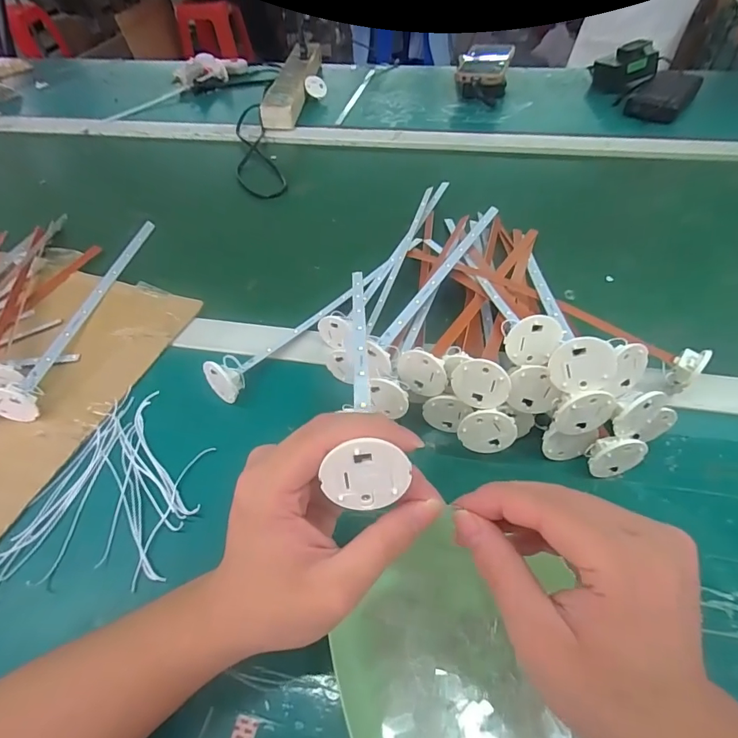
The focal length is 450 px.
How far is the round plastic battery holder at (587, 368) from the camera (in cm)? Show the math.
Endpoints: (548, 365), (617, 365)
Physical size ≈ 4.3 cm
Size in pixels = 617 − 548 = 69 px
Distance from the camera = focal length × physical size / size in pixels = 450 × 4.3 / 69 = 28.0 cm
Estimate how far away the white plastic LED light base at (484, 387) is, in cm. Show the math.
Endpoints: (450, 384), (510, 384)
Physical size ≈ 4.1 cm
Size in pixels = 510 − 450 = 60 px
Distance from the camera = focal length × physical size / size in pixels = 450 × 4.1 / 60 = 30.7 cm
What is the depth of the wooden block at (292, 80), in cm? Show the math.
Endpoints: (308, 43), (271, 130)
Physical size ≈ 16.9 cm
Size in pixels = √((308 − 271)² + (130 − 43)²) = 95 px
Distance from the camera = focal length × physical size / size in pixels = 450 × 16.9 / 95 = 80.1 cm
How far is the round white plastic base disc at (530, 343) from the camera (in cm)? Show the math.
Endpoints: (503, 341), (562, 341)
Physical size ≈ 4.1 cm
Size in pixels = 562 − 503 = 59 px
Distance from the camera = focal length × physical size / size in pixels = 450 × 4.1 / 59 = 31.3 cm
